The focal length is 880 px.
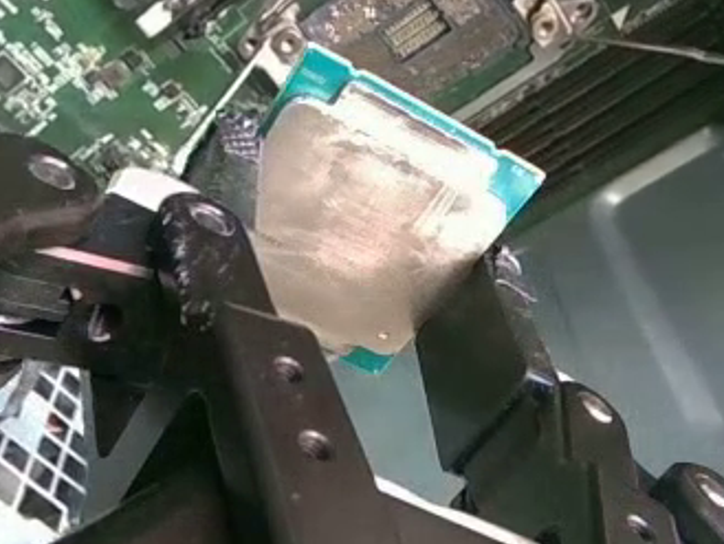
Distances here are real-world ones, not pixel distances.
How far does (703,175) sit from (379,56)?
0.391 feet

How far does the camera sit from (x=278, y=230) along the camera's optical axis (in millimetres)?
145

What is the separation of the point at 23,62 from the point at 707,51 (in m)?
0.231

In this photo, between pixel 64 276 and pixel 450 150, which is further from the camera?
pixel 450 150

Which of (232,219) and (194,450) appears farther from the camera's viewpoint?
(232,219)

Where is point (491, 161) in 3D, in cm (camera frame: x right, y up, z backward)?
(2.0, 1.8, -14.1)

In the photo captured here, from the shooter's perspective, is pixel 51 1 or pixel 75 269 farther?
pixel 51 1

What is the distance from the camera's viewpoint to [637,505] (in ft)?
0.327

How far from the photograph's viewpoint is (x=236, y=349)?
0.281 feet

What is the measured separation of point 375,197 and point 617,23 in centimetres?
18.6

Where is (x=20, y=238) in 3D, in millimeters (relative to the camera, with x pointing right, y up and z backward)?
(-37, 4, -92)

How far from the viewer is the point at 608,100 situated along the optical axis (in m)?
0.309

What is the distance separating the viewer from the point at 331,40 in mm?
288

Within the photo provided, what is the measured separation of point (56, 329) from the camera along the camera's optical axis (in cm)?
10.2

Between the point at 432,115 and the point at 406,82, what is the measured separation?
0.542ft

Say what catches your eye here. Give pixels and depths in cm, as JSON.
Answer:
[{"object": "cpu", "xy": [359, 210], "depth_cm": 14.3}]

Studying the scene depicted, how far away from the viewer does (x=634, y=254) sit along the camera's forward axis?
30.1cm

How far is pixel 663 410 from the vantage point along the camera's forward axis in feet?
0.807
